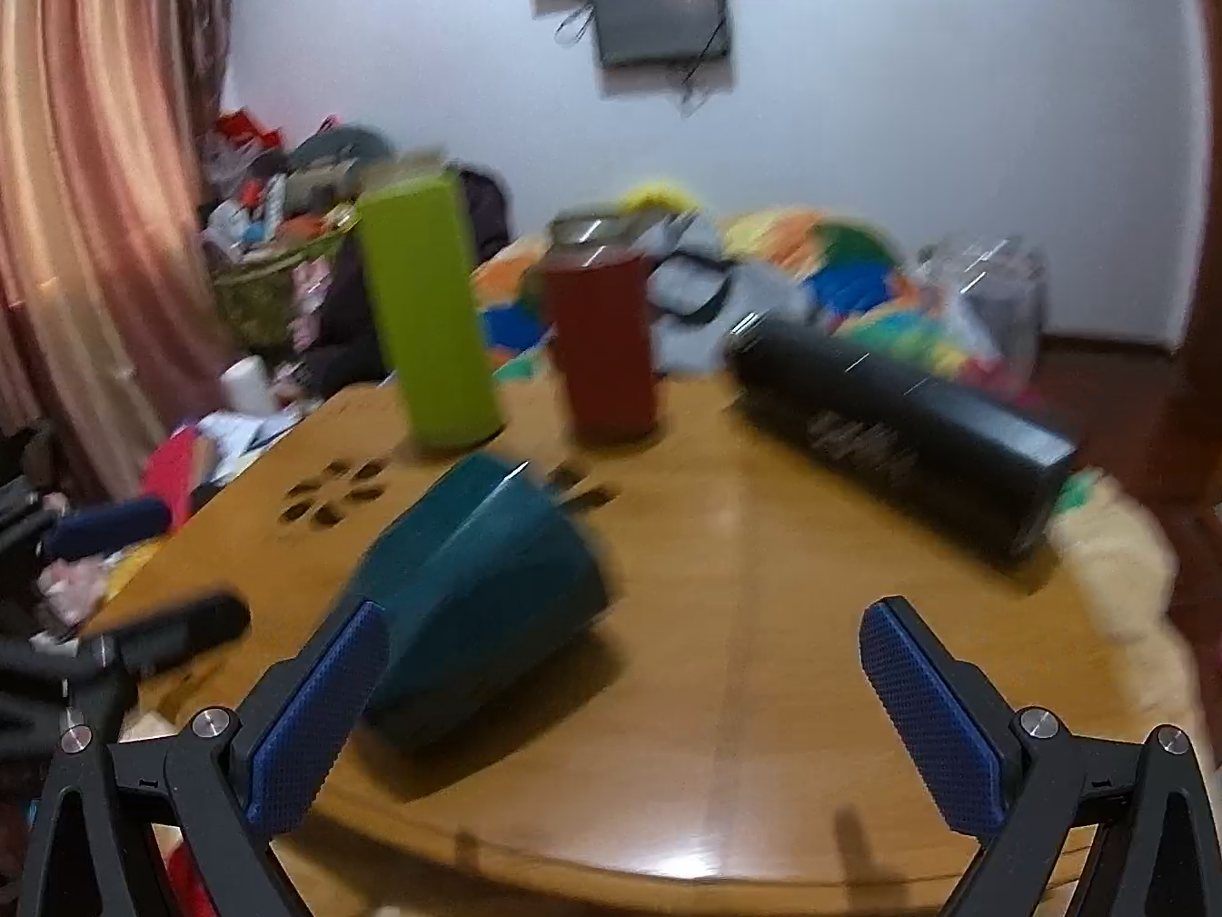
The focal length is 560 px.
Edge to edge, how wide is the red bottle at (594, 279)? About 5.5 centimeters
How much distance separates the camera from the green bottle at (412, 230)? About 27.6 centimeters
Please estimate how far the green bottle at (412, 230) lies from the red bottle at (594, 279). About 10.5 centimeters
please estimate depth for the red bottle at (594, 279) About 27.7 centimeters
